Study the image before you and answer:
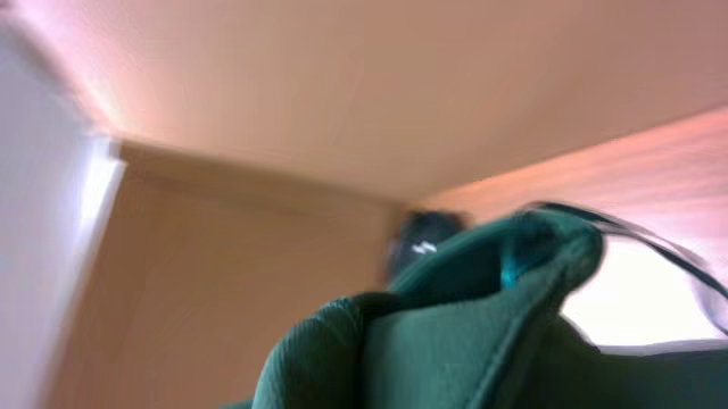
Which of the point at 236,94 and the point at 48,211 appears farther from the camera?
the point at 48,211

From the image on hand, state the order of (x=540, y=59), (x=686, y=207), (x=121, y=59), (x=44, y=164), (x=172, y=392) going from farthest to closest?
(x=172, y=392), (x=44, y=164), (x=121, y=59), (x=686, y=207), (x=540, y=59)

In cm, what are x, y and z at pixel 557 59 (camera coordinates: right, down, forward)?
(19.3, -14.1, 35.8)

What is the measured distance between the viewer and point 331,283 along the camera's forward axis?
3.498ft

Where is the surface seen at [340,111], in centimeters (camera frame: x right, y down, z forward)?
(-3.1, -14.4, 57.7)

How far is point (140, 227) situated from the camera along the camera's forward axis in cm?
94.5

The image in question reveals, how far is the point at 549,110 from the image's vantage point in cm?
45.3

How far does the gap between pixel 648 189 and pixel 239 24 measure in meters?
0.51

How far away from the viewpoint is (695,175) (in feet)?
1.27

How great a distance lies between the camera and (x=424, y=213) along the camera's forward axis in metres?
0.78

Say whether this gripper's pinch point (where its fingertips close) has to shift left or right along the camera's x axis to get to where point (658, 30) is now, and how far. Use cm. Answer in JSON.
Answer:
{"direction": "right", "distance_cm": 24.7}

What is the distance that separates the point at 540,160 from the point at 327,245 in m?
0.64

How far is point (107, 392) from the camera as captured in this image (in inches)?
34.93

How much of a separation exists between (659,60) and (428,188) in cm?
57.4

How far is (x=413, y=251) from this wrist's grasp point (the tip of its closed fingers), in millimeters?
688

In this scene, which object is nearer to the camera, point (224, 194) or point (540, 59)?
point (540, 59)

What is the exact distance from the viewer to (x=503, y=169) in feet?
2.21

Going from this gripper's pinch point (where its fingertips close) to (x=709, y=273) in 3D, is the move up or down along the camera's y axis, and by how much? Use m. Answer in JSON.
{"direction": "down", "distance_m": 0.033}

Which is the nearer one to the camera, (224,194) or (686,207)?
(686,207)

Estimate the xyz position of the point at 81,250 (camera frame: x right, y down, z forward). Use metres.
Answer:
(-0.744, 0.125, 0.974)

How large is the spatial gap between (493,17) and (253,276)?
88.3cm

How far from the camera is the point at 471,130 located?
1.804ft

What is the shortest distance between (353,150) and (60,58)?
509 mm

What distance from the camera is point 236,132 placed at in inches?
29.93

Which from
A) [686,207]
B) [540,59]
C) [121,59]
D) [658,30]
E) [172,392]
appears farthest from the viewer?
[172,392]

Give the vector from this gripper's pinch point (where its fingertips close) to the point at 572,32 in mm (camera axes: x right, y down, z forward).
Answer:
(188, -186, 228)

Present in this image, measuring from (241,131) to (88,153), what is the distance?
0.53 metres
